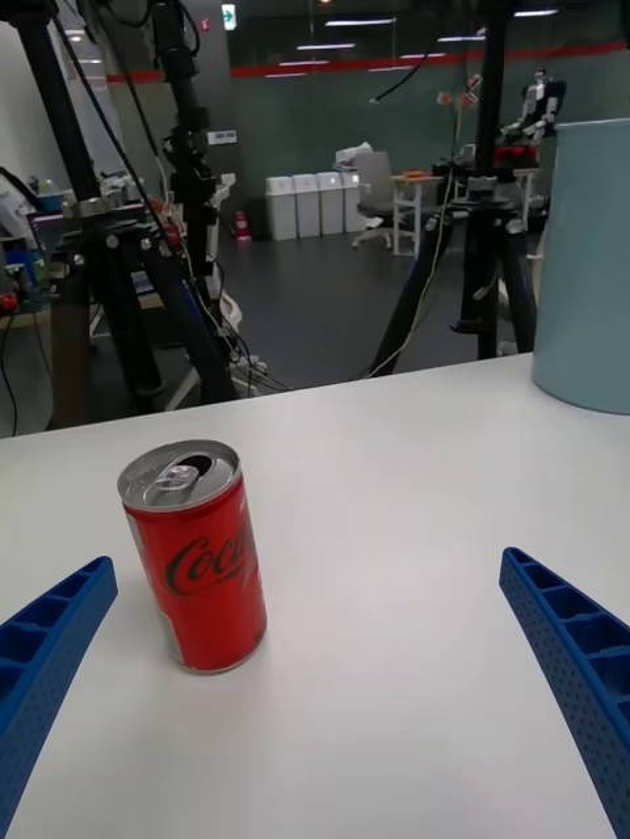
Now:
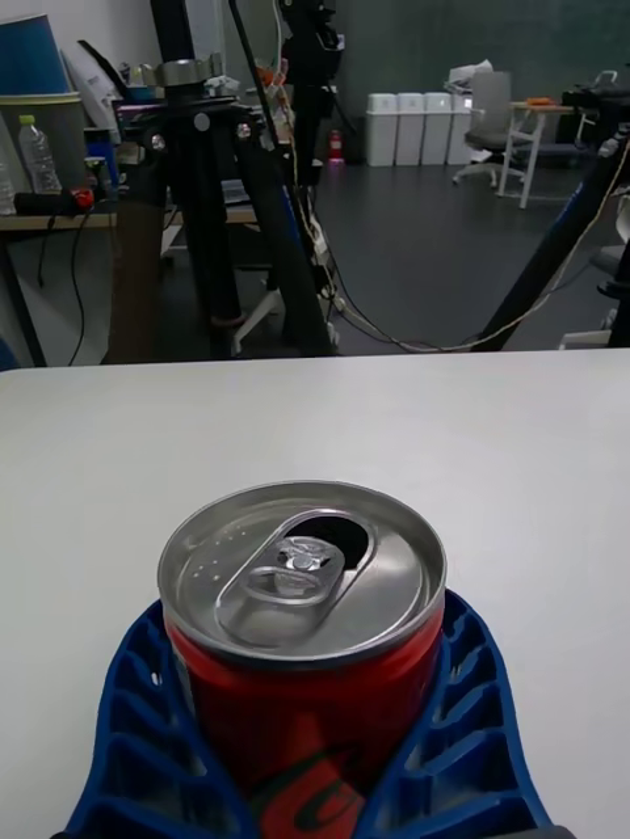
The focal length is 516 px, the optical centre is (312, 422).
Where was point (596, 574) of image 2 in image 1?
[392, 501]
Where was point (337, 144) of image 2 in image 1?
[243, 224]
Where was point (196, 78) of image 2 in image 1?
[104, 210]
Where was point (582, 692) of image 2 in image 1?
[372, 556]
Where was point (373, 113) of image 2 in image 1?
[272, 194]
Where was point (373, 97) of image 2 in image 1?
[270, 180]
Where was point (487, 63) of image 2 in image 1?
[367, 145]
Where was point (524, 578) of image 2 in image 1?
[348, 510]
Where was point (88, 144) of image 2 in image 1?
[7, 253]
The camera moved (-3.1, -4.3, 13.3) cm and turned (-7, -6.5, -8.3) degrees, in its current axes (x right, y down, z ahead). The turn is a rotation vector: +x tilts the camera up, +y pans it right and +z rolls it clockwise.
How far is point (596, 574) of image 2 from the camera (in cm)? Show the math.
In image 1: (392, 501)
Lens distortion: small
Without the rotation = (392, 501) rotated by (7, 6.5, 8.3) degrees = (444, 454)
Shift in x = 444 − 596 = -152 px
Pixels from centre = 444 − 312 = 132 px
Depth = (focal length × move right − pixels from centre × move ahead) ÷ shift = (516 × (-3.1) − 132 × 13.3) ÷ (-152) = (-1599.6 − 1755.6) ÷ (-152) = -3355.2 ÷ (-152) = 22.1 cm
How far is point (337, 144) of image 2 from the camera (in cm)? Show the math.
In image 1: (243, 224)
Lens distortion: small
Without the rotation = (243, 224) rotated by (7, 6.5, 8.3) degrees = (335, 145)
Shift in x = 335 − 337 = -2 px, too small to triangulate
Depth by eye ≈ 575.7 cm
